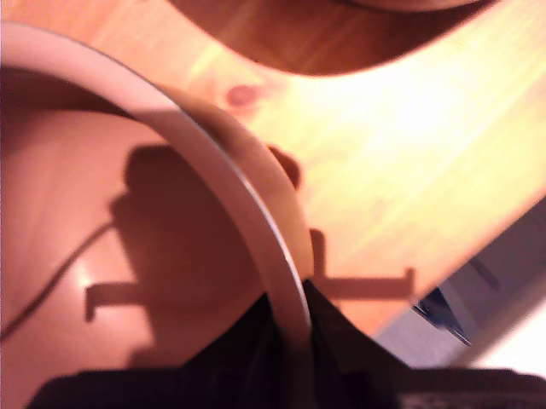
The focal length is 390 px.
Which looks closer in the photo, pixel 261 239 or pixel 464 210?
pixel 261 239

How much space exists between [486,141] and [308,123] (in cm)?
9.7

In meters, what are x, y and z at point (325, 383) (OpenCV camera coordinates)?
(0.011, 0.041, 0.088)

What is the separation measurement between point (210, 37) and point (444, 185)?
0.150 metres

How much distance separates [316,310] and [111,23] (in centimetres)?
18.5

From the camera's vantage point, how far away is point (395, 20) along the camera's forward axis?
198 millimetres

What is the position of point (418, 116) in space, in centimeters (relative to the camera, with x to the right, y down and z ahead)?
(7.7, -4.7, 20.8)

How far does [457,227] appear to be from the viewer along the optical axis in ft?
0.728

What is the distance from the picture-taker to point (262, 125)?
0.214 metres

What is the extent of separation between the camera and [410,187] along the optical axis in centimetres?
21.8

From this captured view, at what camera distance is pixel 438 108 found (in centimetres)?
20.7

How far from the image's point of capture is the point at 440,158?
21.3cm

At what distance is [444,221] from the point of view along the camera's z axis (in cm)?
22.1

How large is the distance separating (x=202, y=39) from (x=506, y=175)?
180 millimetres

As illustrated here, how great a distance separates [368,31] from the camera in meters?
0.200

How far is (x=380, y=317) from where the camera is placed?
0.238m

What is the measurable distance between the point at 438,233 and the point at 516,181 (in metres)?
0.050

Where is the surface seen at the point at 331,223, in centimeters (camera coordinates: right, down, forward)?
(3.2, 1.2, 22.5)

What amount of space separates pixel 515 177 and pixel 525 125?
0.093ft

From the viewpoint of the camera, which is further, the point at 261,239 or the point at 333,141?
the point at 333,141

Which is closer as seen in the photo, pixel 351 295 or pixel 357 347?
pixel 357 347
